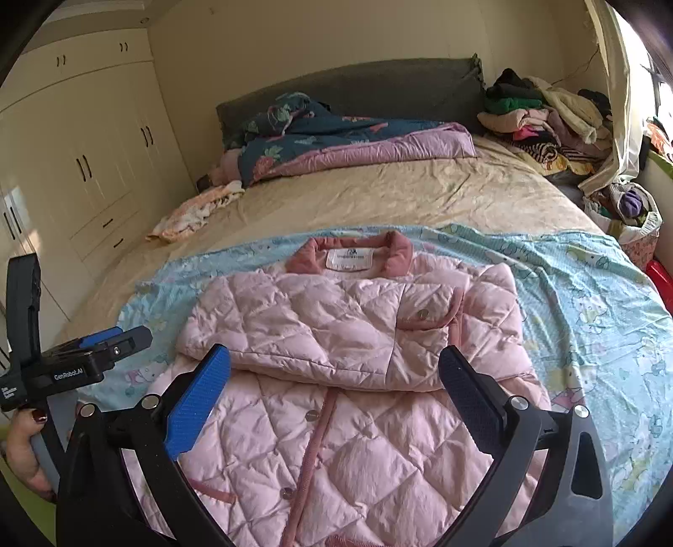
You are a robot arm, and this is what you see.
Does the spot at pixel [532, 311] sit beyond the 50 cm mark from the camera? no
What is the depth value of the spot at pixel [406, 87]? approximately 140.8 cm
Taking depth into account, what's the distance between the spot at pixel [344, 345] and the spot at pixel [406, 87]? approximately 186.3 cm
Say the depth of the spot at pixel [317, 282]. approximately 37.0 cm
